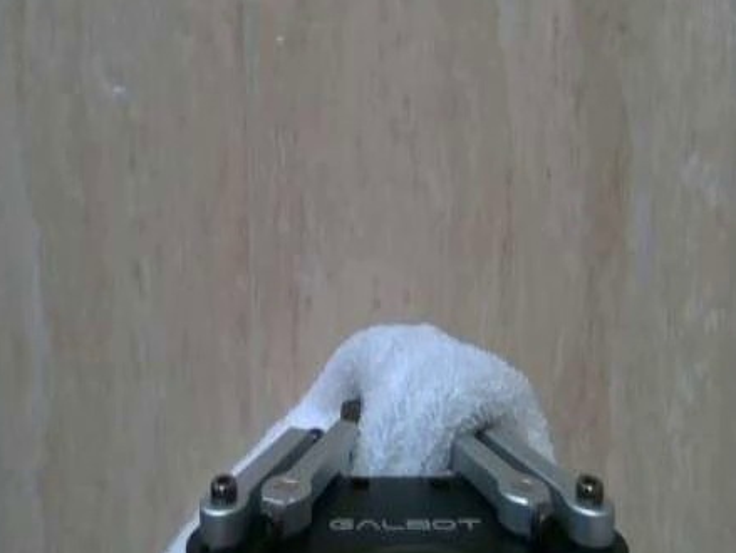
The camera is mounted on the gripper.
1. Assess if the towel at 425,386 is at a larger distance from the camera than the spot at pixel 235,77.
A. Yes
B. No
B. No
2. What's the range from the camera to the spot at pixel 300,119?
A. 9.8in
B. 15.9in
A. 9.8in
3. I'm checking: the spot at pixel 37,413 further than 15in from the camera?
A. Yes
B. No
B. No
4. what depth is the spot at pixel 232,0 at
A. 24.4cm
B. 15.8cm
A. 24.4cm
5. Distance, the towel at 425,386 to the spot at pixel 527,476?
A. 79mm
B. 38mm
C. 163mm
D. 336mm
B. 38mm
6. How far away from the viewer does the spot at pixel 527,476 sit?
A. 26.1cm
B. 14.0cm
B. 14.0cm
